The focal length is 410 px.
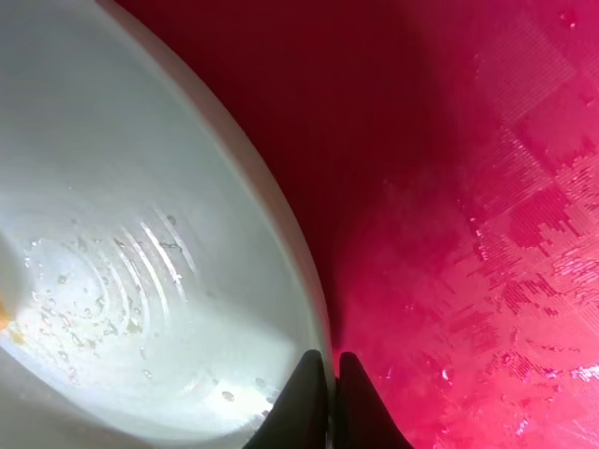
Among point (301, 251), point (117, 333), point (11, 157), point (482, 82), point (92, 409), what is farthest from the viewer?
point (92, 409)

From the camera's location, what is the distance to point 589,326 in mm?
76

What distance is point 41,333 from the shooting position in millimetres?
151

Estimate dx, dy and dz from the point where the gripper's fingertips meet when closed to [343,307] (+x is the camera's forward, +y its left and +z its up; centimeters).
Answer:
(0.3, -0.4, 1.4)

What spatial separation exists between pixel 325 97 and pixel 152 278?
0.072 meters

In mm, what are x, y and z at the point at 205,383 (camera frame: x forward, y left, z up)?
(130, 29, -50)

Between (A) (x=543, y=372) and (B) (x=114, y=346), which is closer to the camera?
(A) (x=543, y=372)

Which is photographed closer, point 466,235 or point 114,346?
point 466,235

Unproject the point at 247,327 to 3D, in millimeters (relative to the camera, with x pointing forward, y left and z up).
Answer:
(111, 14, -28)

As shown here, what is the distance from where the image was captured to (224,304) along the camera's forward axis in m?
0.110

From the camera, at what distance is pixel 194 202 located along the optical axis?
0.098 metres

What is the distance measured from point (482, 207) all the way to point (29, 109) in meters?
0.108

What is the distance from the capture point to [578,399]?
8.4cm

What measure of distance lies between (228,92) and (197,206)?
0.094 ft

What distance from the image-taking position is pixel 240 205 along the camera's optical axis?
93 millimetres

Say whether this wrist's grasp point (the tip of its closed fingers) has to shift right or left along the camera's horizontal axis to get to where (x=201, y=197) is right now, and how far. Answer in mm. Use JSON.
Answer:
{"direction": "left", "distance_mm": 30}

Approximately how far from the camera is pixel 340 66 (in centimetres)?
7.3

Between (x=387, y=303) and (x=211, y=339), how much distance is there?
5.5 centimetres

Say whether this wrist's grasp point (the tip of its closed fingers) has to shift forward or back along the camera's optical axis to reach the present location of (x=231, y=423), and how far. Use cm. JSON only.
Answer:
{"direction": "forward", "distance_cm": 4.0}

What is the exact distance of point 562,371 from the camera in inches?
3.25

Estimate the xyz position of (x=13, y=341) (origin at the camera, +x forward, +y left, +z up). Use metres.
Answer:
(0.161, 0.108, -0.044)

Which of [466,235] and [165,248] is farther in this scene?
[165,248]

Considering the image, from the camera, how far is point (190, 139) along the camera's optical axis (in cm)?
9.0

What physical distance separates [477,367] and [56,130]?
0.382 feet

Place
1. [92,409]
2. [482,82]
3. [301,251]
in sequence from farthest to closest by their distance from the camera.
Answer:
[92,409] > [301,251] > [482,82]

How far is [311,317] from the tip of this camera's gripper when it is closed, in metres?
0.013
